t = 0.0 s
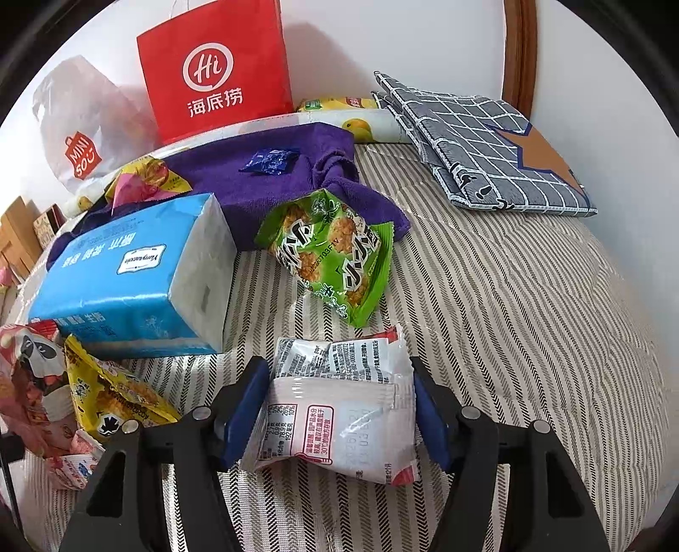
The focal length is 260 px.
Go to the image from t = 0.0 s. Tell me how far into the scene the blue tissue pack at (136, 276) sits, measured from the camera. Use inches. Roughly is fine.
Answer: 4
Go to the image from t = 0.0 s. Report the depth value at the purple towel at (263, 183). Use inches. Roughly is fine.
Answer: 10
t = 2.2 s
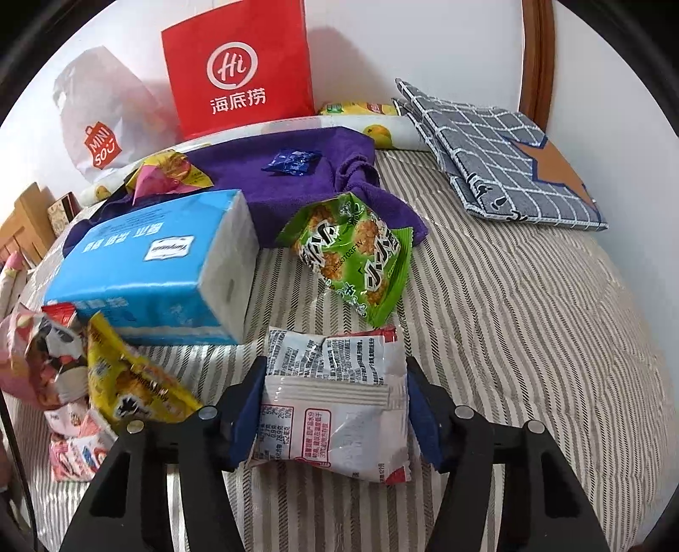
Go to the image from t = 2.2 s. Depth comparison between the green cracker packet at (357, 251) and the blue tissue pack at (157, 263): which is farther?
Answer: green cracker packet
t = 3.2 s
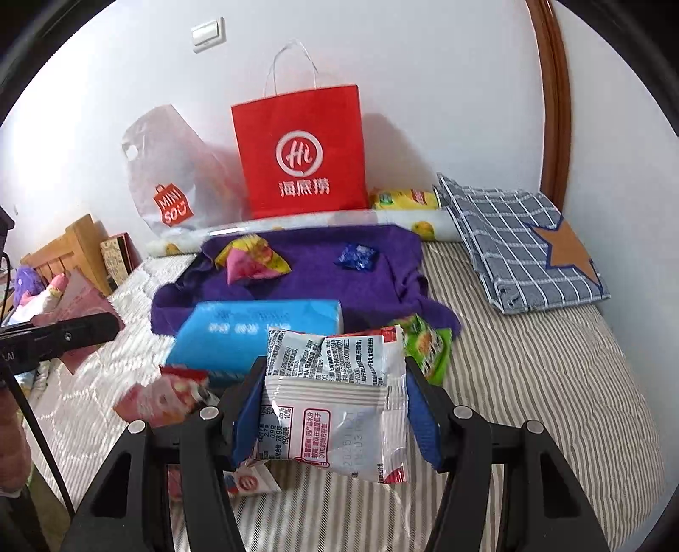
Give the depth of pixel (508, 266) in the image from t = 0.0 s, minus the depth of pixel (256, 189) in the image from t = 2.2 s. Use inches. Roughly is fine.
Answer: -3
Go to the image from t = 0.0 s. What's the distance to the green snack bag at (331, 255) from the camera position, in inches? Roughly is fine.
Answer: 5
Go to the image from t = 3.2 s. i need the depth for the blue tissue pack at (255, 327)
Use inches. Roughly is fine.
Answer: 8
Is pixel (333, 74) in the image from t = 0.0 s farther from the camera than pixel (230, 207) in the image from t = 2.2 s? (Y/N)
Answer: Y.
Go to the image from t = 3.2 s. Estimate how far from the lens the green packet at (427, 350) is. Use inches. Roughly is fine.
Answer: 8
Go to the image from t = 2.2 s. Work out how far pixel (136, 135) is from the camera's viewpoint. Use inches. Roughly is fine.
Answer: 11
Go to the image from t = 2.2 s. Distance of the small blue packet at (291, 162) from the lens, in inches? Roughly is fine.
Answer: 10
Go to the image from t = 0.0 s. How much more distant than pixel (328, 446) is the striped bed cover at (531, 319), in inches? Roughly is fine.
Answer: 2
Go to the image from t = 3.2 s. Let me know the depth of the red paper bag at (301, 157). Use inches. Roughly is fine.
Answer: 16
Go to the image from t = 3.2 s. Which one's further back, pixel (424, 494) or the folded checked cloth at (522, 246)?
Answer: folded checked cloth at (522, 246)
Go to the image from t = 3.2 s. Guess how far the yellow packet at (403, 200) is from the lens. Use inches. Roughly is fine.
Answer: 19
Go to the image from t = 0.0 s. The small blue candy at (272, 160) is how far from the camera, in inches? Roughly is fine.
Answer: 10
